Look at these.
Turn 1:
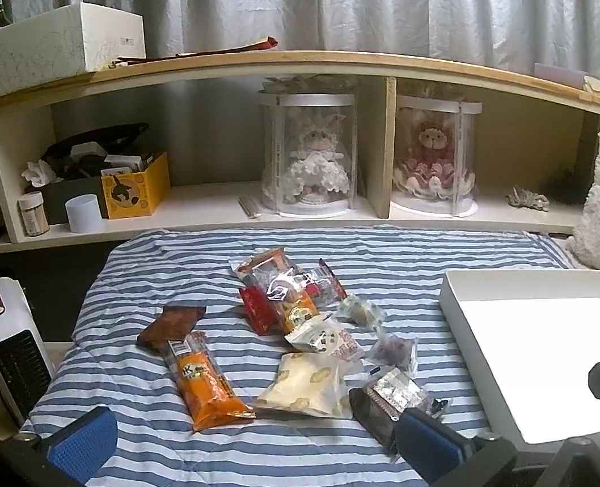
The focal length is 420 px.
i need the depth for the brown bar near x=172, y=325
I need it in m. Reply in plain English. Roughly 0.446 m.
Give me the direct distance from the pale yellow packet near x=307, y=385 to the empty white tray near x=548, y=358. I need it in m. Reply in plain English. Best guess: 0.324 m.
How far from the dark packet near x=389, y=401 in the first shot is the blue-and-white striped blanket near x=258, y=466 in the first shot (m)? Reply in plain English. ~0.136 m
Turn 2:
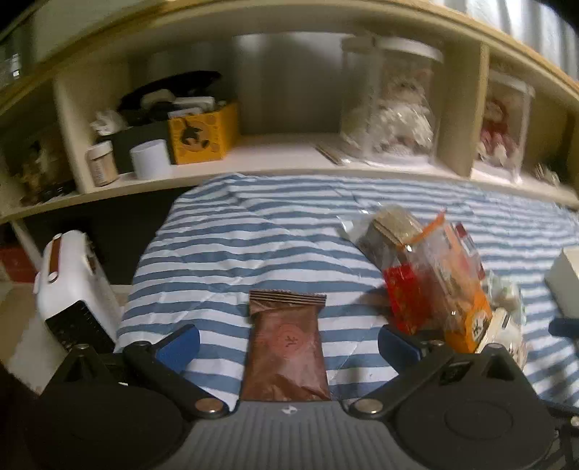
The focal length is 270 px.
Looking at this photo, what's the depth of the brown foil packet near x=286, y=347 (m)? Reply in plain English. About 0.166 m from the camera.
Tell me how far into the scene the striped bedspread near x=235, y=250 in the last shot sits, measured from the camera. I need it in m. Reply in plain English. Roughly 0.253 m from the viewpoint.
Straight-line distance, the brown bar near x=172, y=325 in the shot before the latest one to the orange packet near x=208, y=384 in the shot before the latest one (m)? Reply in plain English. That's roughly 0.103 m.
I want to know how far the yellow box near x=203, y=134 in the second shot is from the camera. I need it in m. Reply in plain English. It's 0.411 m away.
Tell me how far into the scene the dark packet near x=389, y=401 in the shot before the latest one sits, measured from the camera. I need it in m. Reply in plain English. 0.371 m, roughly.
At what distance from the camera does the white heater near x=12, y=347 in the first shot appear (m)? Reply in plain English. Looks like 0.517 m.
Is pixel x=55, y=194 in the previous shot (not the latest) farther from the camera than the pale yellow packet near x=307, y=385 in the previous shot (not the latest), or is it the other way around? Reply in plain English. Pixel x=55, y=194 in the previous shot (not the latest), I'd say.
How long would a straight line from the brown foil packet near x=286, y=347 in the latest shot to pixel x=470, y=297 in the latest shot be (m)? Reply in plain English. They're about 0.134 m apart.
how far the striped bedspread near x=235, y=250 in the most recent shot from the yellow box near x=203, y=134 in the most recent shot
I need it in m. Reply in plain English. My estimate is 0.280 m.
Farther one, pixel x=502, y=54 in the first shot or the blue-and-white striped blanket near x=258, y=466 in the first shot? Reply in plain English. Pixel x=502, y=54 in the first shot is further.
